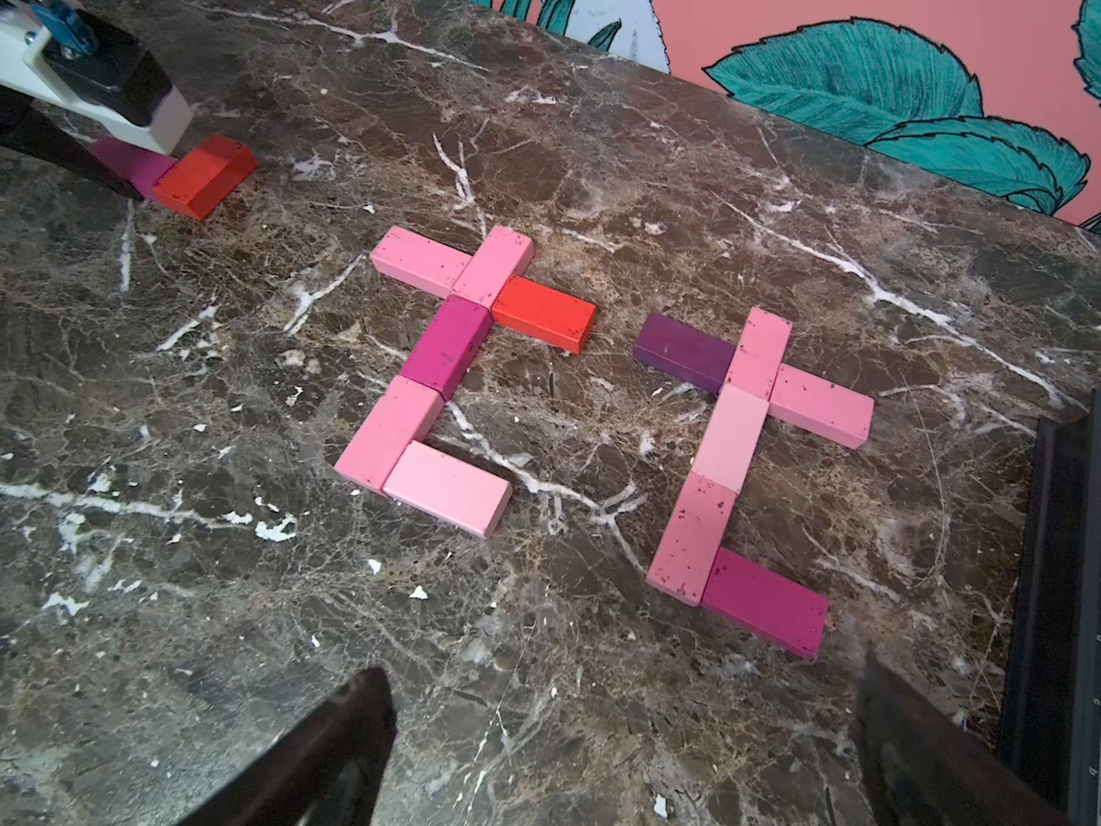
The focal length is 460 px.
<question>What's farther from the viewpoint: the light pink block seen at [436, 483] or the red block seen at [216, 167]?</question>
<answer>the red block</answer>
